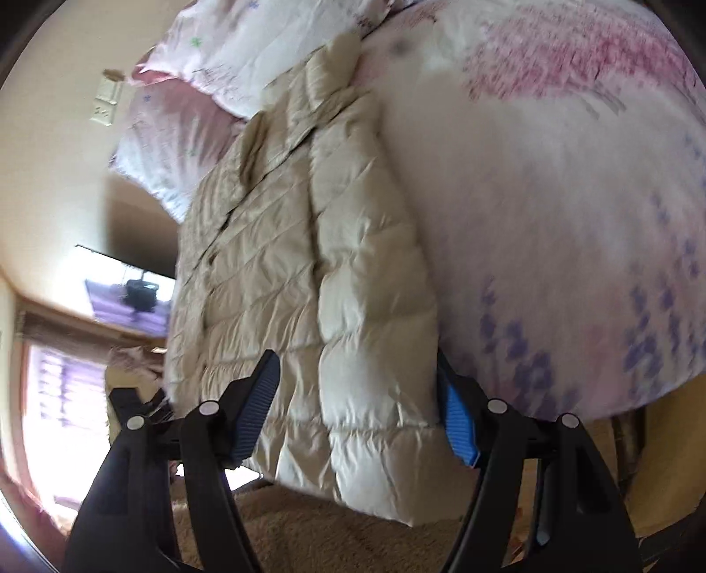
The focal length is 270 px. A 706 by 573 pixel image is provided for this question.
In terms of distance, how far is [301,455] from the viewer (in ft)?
0.419

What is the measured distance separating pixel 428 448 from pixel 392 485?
0.070ft

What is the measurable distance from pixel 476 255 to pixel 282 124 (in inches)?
10.36

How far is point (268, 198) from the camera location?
0.243 metres

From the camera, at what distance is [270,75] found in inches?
13.56

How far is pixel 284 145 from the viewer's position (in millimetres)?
247

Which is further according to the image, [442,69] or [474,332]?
[442,69]

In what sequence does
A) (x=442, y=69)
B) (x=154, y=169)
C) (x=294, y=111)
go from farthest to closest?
(x=154, y=169) → (x=294, y=111) → (x=442, y=69)

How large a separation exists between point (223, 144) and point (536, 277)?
0.634m

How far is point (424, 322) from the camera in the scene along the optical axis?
107 mm

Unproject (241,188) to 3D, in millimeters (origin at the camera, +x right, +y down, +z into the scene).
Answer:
(-132, -118, 288)

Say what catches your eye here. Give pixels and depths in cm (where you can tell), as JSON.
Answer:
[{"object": "jacket", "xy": [309, 265], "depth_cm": 16.9}, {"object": "hem", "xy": [372, 503], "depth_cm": 8.7}, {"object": "shaggy beige rug", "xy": [331, 529]}]

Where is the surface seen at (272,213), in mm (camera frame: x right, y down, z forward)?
(-69, -65, 222)

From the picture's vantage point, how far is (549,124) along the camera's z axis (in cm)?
9.4

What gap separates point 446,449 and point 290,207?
0.191 metres

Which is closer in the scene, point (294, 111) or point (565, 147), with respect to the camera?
point (565, 147)

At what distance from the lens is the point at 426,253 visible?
0.135m

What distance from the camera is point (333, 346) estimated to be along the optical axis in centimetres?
12.9
